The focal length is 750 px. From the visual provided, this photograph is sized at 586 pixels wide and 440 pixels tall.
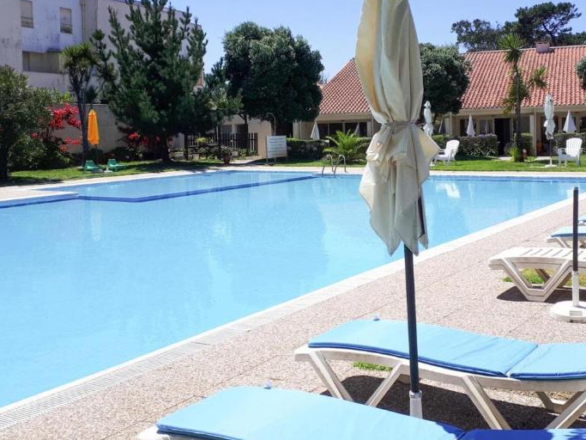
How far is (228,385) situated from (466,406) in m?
1.73

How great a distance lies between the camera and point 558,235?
9035mm

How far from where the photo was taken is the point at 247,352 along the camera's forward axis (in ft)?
21.1

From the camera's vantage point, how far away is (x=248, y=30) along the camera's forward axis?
38.2 m

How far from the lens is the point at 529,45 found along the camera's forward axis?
74.5 meters

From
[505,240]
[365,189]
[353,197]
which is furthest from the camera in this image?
[353,197]

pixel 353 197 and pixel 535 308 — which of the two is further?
pixel 353 197

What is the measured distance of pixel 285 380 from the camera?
5.64 metres

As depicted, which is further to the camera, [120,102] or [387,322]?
[120,102]

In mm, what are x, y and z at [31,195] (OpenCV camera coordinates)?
(-7739, -726, 22647)

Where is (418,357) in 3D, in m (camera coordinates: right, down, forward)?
(0.77, 0.85, 4.59)

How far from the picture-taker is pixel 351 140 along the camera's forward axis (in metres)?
31.9

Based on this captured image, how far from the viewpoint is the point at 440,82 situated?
3438 cm

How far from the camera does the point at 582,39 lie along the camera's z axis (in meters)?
75.0

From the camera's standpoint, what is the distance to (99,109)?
1424 inches

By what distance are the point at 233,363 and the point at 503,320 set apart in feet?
8.87

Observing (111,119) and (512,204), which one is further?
(111,119)

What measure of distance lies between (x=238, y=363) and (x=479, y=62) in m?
40.0

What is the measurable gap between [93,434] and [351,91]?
39.4m

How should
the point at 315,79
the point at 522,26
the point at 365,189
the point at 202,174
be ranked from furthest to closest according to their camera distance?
the point at 522,26
the point at 315,79
the point at 202,174
the point at 365,189

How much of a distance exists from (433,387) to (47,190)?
21001 mm

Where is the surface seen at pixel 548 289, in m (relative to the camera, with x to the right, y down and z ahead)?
(2.67, 0.72, 7.71)

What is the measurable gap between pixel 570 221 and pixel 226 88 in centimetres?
2581
